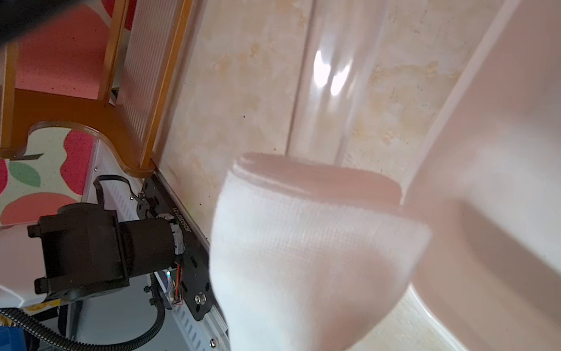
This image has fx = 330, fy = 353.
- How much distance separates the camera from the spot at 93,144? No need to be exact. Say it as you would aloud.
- sixty-four centimetres
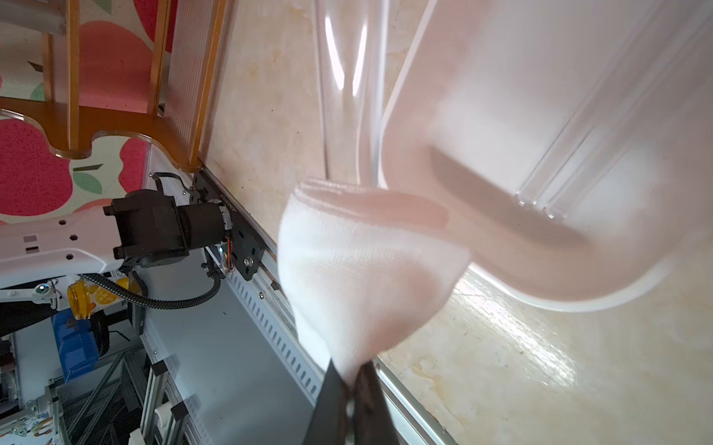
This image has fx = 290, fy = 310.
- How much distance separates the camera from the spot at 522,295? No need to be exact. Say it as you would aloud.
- sixteen centimetres
